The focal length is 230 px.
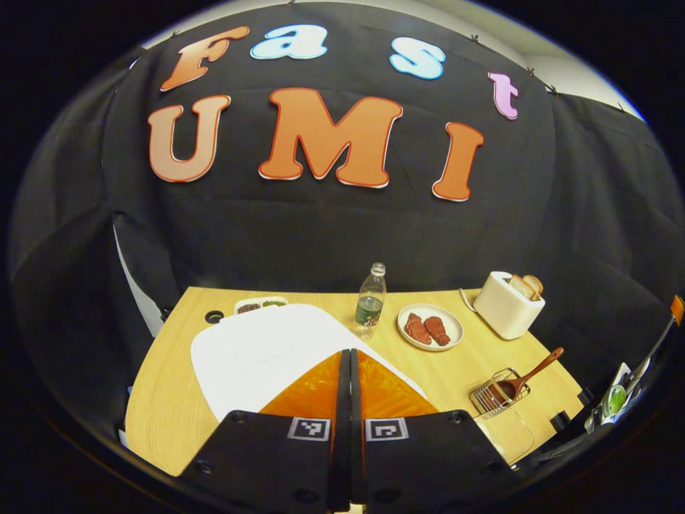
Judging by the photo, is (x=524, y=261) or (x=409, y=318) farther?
(x=524, y=261)

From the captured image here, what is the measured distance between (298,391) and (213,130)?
668 mm

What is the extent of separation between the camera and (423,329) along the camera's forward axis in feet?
1.789

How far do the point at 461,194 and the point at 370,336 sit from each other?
0.554 metres

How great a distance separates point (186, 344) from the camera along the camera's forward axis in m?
0.414

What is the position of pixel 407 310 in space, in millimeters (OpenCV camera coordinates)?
(185, 175, 619)

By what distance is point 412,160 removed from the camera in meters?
0.564

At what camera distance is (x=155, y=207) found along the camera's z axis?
1.902 ft

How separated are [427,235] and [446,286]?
277 mm

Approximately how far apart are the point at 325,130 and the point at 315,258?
42.1 cm

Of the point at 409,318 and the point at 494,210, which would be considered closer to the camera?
the point at 409,318

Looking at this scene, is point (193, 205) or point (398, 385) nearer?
point (398, 385)

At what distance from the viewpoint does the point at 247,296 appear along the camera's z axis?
2.119 feet

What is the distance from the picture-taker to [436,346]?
0.498 meters

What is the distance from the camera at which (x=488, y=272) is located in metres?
0.803

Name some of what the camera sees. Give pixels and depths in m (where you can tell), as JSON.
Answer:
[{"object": "rice cooker", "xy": [254, 353]}, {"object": "wire holder", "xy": [498, 392]}, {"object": "spoon", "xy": [546, 361]}, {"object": "toaster", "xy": [508, 304], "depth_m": 0.518}, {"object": "table", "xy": [165, 407]}, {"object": "bottle", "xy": [370, 308], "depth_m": 0.480}]

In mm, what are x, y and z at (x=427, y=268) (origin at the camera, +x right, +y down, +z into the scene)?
(297, 43, 754)

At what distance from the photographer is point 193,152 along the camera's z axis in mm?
479
